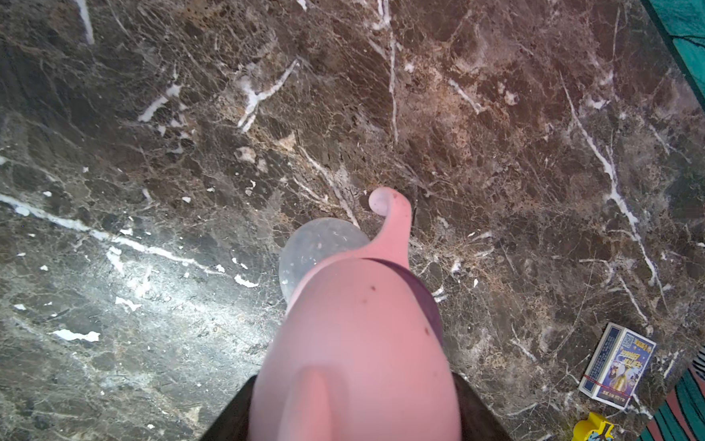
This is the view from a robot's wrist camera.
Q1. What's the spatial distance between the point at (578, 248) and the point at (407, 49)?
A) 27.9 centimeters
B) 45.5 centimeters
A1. A)

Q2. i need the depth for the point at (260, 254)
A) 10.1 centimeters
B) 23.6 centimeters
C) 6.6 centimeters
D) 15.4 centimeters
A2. B)

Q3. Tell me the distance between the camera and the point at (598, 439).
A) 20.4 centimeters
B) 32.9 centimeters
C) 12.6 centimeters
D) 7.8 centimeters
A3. B)

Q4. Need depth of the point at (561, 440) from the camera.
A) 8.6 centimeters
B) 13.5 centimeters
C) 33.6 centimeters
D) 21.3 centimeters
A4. C)

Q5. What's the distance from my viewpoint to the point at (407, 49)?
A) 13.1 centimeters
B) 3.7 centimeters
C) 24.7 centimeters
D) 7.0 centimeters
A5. C)

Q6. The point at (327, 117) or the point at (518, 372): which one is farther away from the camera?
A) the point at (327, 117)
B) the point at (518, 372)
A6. B)

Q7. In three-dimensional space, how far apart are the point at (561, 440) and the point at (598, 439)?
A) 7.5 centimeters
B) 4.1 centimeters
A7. B)

